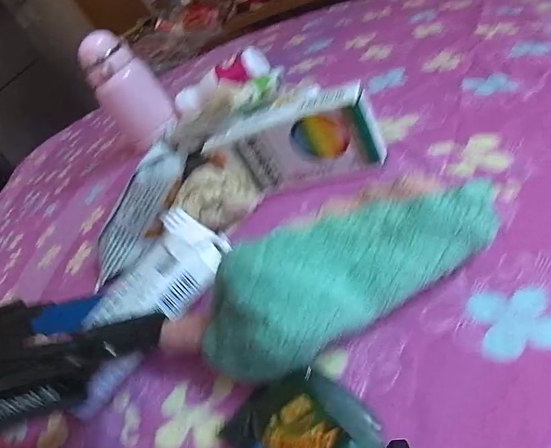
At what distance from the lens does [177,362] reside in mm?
208

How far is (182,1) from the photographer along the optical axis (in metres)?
1.500

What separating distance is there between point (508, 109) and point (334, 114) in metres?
0.123

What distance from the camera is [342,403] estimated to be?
11.8cm

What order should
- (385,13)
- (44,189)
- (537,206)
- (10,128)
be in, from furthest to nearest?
1. (10,128)
2. (44,189)
3. (385,13)
4. (537,206)

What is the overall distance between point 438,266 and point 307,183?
13.1 centimetres

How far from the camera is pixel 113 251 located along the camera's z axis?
29.7 centimetres

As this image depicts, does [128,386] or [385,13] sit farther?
[385,13]

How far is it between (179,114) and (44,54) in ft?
6.169

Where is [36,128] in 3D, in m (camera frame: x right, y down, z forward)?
(-1.126, -0.528, 1.725)

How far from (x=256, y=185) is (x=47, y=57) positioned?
2150mm

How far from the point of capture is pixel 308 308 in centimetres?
14.0

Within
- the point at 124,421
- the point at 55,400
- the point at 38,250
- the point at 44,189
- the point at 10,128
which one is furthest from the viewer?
the point at 10,128

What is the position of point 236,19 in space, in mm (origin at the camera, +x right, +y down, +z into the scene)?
(-156, -773, 1420)

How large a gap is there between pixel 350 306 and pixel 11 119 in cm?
200.1

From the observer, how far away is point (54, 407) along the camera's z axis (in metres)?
0.130

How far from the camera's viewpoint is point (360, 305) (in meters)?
0.143

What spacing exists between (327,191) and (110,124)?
0.702 m

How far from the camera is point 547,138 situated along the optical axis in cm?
20.9

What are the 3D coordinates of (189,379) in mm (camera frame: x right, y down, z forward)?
(-44, 76, 195)

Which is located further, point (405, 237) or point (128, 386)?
point (128, 386)

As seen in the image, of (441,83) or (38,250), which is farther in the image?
(38,250)

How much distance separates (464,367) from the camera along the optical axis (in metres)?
0.136
